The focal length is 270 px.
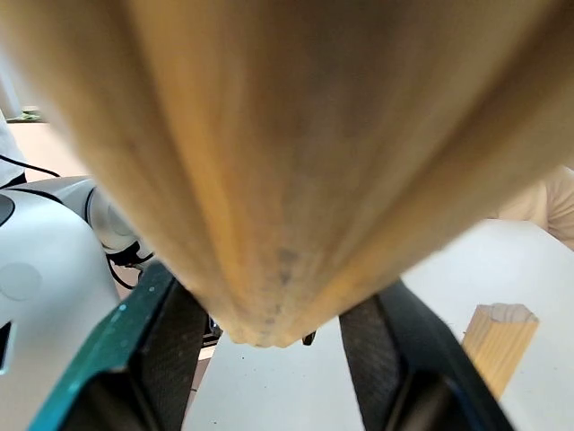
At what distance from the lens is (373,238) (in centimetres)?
5.3

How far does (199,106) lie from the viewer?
0.112 feet

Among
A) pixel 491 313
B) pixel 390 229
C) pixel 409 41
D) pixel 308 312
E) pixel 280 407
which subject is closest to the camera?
pixel 409 41

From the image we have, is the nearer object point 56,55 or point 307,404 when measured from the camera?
point 56,55

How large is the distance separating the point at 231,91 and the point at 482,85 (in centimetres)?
3.1

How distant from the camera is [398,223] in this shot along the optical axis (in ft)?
0.165

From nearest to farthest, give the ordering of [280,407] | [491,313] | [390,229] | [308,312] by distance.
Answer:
[390,229] < [308,312] < [491,313] < [280,407]

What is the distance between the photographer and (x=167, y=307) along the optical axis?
0.063m

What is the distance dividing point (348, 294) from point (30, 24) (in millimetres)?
71

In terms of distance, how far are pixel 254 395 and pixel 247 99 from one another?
410mm

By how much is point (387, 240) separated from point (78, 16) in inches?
2.21

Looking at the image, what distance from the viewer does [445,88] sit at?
3.3 centimetres

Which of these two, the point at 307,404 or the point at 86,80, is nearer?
the point at 86,80

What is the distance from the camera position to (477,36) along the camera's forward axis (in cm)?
3.0

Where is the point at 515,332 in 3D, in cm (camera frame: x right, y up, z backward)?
(16.0, -7.0, -18.6)

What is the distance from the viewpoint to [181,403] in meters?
0.071

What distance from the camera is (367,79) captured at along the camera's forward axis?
0.032 metres

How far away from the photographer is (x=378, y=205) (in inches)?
1.79

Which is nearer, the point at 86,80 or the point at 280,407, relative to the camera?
the point at 86,80

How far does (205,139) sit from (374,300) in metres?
0.051

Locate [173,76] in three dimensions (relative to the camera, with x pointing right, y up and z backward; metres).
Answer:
(-0.013, 0.018, -0.032)

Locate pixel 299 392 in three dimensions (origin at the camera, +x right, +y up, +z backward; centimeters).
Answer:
(2.3, -21.8, -36.7)
